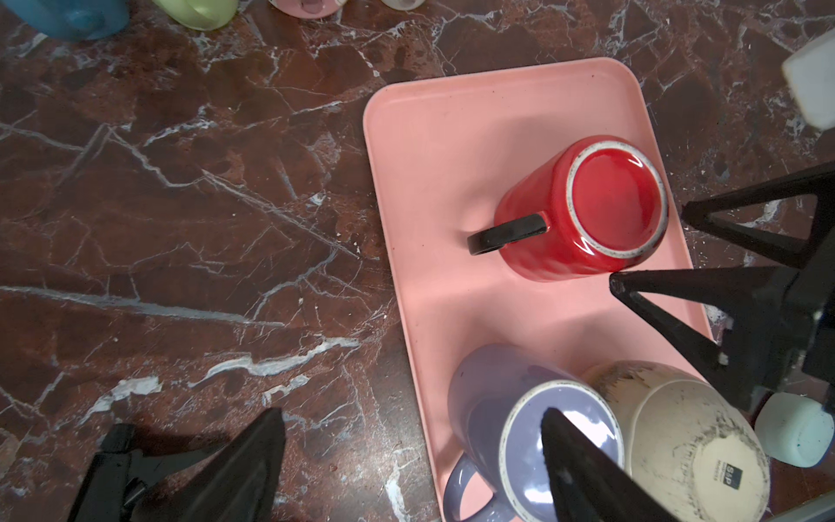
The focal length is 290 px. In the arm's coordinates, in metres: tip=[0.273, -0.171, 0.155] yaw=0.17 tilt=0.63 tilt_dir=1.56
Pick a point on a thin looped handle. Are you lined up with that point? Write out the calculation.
Thin looped handle: pixel (526, 227)
Where the gripper would land, going straight down: (388, 356)
Gap right in the image: about 0.083 m
Gap up in the image: about 0.084 m
Image right, in the arm's axes = (cos(yaw), sin(yaw)) = (cos(0.17), sin(0.17)) = (0.986, 0.169)
Image up, in the arm's axes = (-sin(yaw), cos(yaw)) = (-0.169, 0.986)
Move = gap right * image right + gap up * image up = 0.083 * (0.986, 0.169) + 0.084 * (-0.169, 0.986) = (0.068, 0.097) m
Goal = tip + move = (0.273, -0.171) + (0.068, 0.097) = (0.341, -0.074) m
Length of the move = sqrt(0.068^2 + 0.097^2) = 0.118 m
Lined up (within 0.02 m)? 0.118 >= 0.02, so no
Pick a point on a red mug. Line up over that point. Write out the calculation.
Red mug: pixel (581, 218)
Where the gripper would land, going straight down: (388, 356)
Gap right in the image: about 0.112 m
Gap up in the image: about 0.086 m
Image right, in the arm's axes = (cos(yaw), sin(yaw)) = (cos(0.17), sin(0.17)) = (0.986, 0.169)
Image up, in the arm's axes = (-sin(yaw), cos(yaw)) = (-0.169, 0.986)
Move = gap right * image right + gap up * image up = 0.112 * (0.986, 0.169) + 0.086 * (-0.169, 0.986) = (0.096, 0.104) m
Goal = tip + move = (0.273, -0.171) + (0.096, 0.104) = (0.369, -0.067) m
Length of the move = sqrt(0.096^2 + 0.104^2) = 0.142 m
Lined up before moving (within 0.02 m)? 0.142 >= 0.02, so no
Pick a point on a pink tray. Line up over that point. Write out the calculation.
Pink tray: pixel (459, 135)
Where the gripper would land, going straight down: (388, 356)
Gap right in the image: about 0.062 m
Gap up in the image: about 0.181 m
Image right, in the arm's axes = (cos(yaw), sin(yaw)) = (cos(0.17), sin(0.17)) = (0.986, 0.169)
Image up, in the arm's axes = (-sin(yaw), cos(yaw)) = (-0.169, 0.986)
Move = gap right * image right + gap up * image up = 0.062 * (0.986, 0.169) + 0.181 * (-0.169, 0.986) = (0.031, 0.189) m
Goal = tip + move = (0.273, -0.171) + (0.031, 0.189) = (0.304, 0.018) m
Length of the move = sqrt(0.031^2 + 0.189^2) = 0.192 m
Lined up before moving (within 0.02 m)? 0.192 >= 0.02, so no
